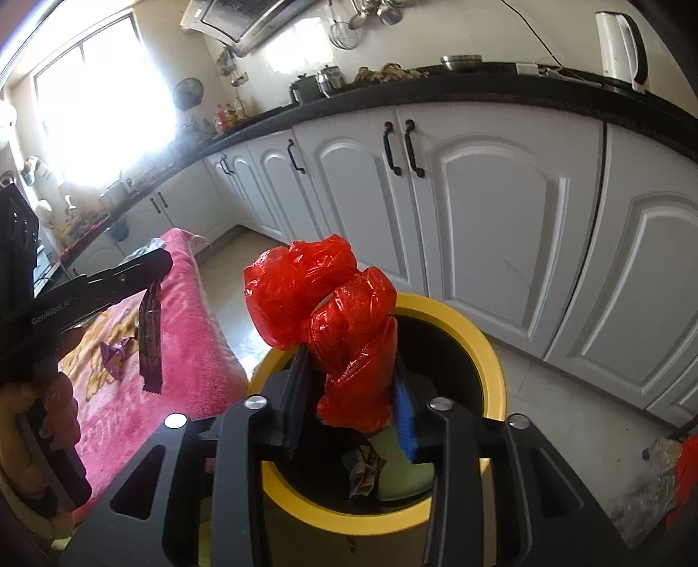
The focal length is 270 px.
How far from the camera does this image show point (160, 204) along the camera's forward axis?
1433 millimetres

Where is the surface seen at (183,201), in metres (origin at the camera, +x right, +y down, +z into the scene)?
(-1.129, -0.588, 1.542)

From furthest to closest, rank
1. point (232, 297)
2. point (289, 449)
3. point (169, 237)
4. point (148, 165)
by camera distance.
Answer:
point (148, 165)
point (232, 297)
point (169, 237)
point (289, 449)

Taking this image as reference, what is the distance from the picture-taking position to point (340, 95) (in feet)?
1.596

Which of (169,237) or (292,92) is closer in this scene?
(169,237)

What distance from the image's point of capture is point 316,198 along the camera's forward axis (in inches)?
34.90

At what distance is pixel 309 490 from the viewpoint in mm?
220

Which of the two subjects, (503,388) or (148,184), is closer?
(503,388)

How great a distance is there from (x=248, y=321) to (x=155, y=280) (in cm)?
111.3

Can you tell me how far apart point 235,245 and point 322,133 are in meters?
1.402

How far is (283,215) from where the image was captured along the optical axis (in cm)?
117.7

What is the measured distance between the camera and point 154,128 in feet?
4.980

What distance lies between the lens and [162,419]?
0.706 ft

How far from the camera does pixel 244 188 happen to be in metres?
1.330

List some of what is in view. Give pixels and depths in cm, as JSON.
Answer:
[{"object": "pink blanket", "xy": [183, 349], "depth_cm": 29.0}, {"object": "crumpled red plastic bag", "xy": [331, 314], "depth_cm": 10.9}]

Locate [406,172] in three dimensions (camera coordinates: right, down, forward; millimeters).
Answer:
(132, -251, 544)

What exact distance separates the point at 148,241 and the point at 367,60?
1.694m

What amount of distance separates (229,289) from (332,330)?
148.5 cm
